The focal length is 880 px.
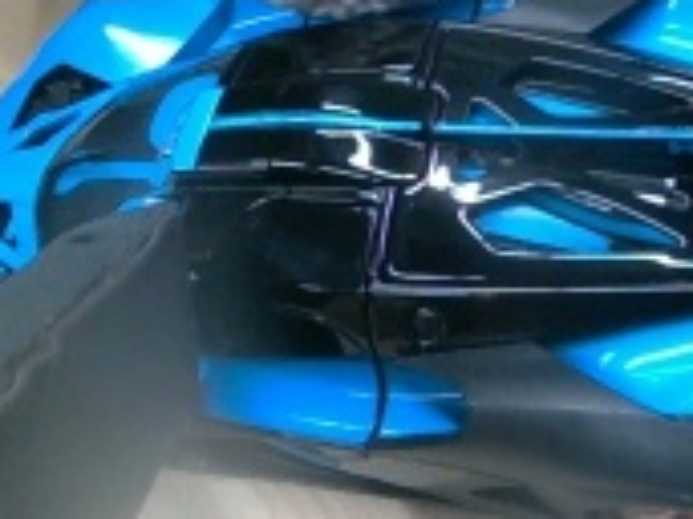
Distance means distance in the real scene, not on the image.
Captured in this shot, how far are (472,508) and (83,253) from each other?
0.175ft

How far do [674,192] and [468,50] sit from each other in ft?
0.085

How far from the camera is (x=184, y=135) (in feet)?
0.313

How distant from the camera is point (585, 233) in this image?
0.074 meters

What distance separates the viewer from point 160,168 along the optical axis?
96 millimetres

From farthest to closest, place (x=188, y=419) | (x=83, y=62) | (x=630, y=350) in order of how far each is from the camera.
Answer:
(x=83, y=62) > (x=188, y=419) > (x=630, y=350)

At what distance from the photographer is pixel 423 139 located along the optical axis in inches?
3.27

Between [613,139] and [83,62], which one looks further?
[83,62]

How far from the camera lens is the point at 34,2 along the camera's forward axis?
191mm

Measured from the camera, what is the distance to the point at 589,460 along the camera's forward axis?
71mm

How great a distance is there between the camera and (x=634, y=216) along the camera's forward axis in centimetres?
7.3

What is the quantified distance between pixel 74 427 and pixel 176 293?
0.016 m

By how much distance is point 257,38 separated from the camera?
101mm

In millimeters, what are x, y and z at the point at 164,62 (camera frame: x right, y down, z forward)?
(-21, -23, 106)

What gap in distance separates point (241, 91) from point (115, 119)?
0.055 ft

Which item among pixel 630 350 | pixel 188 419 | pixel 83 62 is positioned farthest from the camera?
pixel 83 62

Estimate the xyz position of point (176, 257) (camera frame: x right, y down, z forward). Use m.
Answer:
(-0.015, 0.000, 0.087)

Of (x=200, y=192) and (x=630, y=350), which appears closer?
(x=630, y=350)

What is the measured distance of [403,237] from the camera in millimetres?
80

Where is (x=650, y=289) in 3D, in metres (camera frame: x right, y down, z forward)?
(0.025, 0.003, 0.071)

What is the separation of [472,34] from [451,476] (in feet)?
0.145
